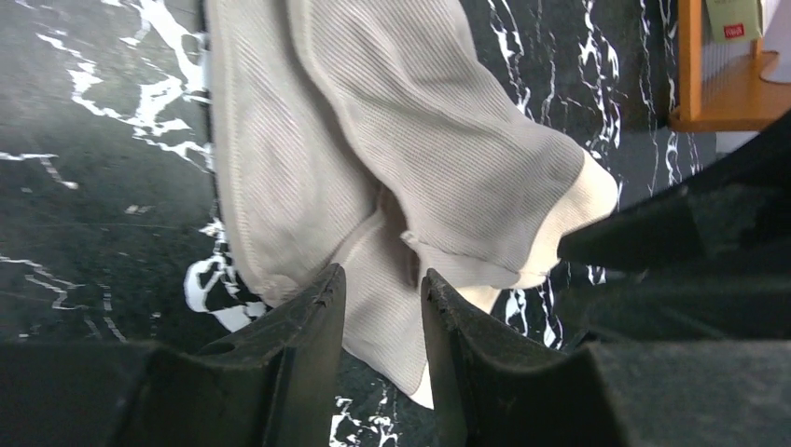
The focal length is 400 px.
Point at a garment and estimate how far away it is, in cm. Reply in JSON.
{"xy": [391, 174], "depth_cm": 18.0}
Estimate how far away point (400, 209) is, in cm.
18.8
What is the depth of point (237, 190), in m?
0.15
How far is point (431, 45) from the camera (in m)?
0.17
